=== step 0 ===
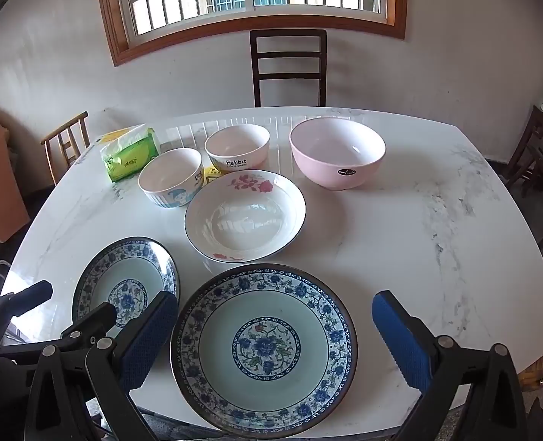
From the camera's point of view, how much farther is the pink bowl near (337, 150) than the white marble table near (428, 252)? ~10.4 cm
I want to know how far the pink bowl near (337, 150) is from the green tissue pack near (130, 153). ~43.0 cm
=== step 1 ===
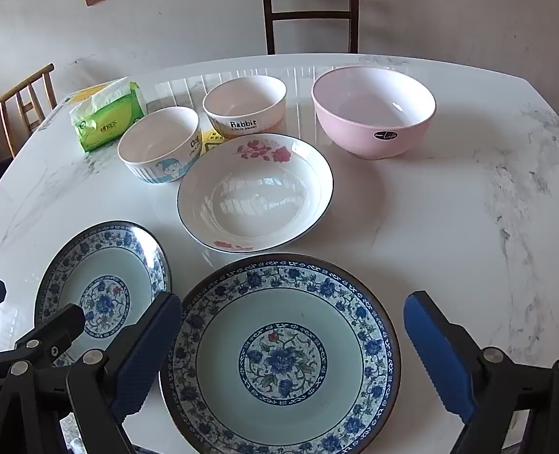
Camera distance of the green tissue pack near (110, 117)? ~42.2 cm
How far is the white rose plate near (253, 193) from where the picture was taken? ~34.9 cm
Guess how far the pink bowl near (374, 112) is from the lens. ~37.1 cm
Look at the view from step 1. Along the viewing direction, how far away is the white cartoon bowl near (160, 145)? ~39.2 cm
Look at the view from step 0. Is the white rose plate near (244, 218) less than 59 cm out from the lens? yes
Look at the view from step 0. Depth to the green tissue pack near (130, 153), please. ~43.0 cm
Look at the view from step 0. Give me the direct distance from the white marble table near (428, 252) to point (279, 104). ~110.1 cm
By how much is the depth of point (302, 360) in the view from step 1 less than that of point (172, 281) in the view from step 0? 3.9 cm
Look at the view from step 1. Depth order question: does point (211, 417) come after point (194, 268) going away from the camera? no
